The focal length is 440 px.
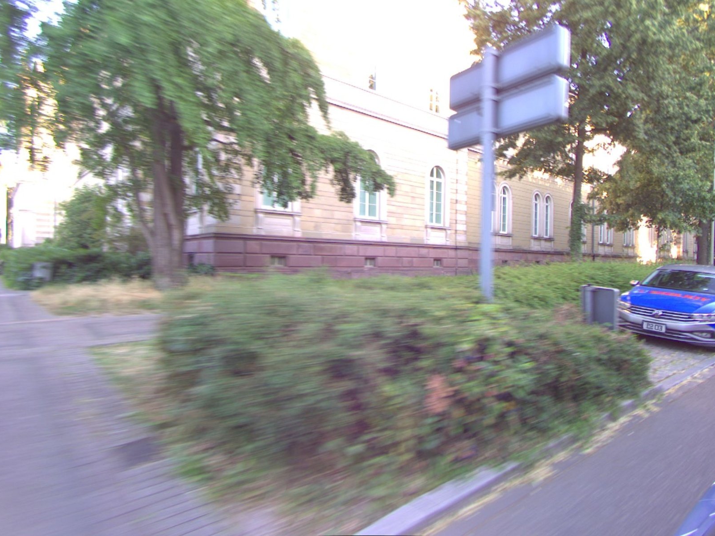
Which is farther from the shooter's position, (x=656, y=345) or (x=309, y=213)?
(x=309, y=213)

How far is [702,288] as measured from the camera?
27.4 ft

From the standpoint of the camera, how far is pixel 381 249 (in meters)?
22.2

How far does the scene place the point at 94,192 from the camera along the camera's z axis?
12.9 metres

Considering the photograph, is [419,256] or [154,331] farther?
[419,256]

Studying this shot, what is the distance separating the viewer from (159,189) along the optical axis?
36.4 feet

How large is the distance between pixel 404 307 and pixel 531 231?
31.4 m

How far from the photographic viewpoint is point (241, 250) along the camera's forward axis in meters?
17.4

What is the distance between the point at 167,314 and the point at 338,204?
1680 centimetres

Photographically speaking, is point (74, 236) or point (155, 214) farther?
point (74, 236)

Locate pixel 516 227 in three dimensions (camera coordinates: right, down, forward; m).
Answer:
(11.51, -2.82, 31.56)

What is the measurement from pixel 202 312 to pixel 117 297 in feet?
24.2

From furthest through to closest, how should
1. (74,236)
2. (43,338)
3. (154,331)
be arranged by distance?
(74,236), (43,338), (154,331)

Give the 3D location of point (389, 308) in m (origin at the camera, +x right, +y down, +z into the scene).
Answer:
(0.29, 0.36, 4.07)

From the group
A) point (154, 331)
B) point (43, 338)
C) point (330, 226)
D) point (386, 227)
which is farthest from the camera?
point (386, 227)

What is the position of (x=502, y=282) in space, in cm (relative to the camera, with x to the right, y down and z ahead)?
(310, 30, 933)

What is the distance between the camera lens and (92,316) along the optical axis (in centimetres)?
813

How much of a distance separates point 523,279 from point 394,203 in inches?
540

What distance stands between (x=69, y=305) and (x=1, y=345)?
390 centimetres

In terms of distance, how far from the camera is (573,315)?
221 inches

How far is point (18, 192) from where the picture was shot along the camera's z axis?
145ft

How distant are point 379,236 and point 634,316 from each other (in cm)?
1490

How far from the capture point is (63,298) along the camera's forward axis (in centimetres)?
1027
